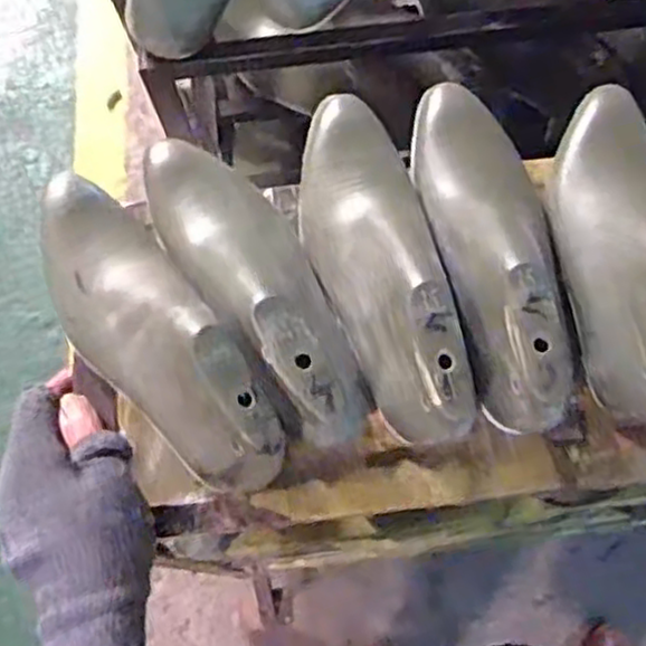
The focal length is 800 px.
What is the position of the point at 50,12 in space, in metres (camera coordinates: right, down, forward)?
(-0.626, -0.714, 1.866)

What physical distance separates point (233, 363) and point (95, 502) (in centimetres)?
11.0

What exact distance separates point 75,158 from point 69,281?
1.308 metres

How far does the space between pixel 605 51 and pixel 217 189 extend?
50.4 centimetres

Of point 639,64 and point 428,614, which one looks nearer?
point 639,64

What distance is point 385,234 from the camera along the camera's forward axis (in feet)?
1.577

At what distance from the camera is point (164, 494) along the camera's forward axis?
498 mm

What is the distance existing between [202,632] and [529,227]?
1.180m

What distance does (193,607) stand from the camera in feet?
4.733

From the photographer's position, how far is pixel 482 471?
1.609 ft

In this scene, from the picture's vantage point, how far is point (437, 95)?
1.801 feet

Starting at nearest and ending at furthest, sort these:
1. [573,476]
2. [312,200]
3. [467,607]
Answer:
[573,476] < [312,200] < [467,607]

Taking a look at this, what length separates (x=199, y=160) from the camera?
1.797 feet

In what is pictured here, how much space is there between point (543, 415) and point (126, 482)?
0.242 meters

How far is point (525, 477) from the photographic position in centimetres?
48.8

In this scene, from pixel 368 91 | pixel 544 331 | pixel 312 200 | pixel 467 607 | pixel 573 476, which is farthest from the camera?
pixel 467 607

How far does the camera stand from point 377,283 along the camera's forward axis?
0.479 metres

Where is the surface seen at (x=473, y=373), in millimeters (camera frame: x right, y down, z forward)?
(93, 31, 489)

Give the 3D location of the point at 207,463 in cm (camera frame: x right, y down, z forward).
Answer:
(-6.7, 8.2, 46.7)

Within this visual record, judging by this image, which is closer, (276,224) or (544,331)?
(544,331)

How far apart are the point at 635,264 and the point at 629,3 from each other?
0.458 m

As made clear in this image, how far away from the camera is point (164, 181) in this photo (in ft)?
1.775

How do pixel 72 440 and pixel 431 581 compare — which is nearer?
pixel 72 440
